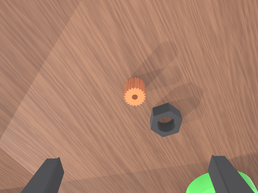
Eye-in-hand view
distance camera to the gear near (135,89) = 7.8 inches.
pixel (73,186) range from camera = 12.3 inches.
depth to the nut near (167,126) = 9.5 inches.
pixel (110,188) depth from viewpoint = 12.3 inches.
